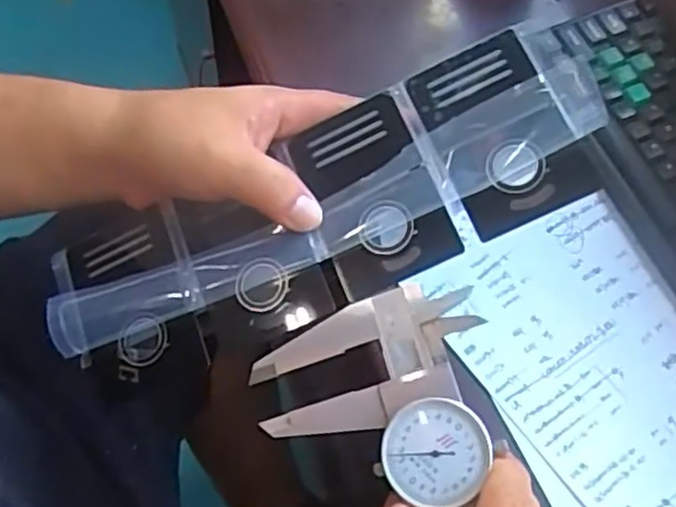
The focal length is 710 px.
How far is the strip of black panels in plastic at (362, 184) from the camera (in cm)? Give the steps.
Edges: (46, 322), (594, 82)
Physical span: about 28.3 cm
Span in pixels = sqrt((594 - 46)^2 + (322 - 82)^2) = 598 px
Depth = focal length * physical span / span in pixels = 710 * 28.3 / 598 = 33.6 cm
